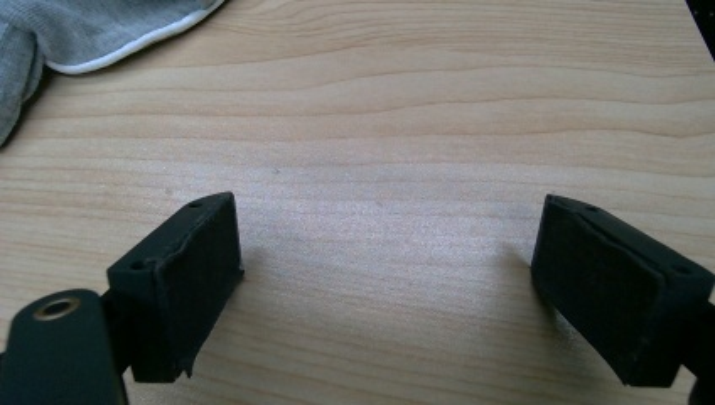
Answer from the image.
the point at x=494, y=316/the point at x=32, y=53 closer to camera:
The point at x=494, y=316
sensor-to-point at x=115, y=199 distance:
11.0 cm
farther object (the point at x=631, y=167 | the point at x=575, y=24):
The point at x=575, y=24
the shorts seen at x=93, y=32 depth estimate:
13.5 cm
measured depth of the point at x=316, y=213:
10.9 cm
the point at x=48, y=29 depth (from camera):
12.6 cm
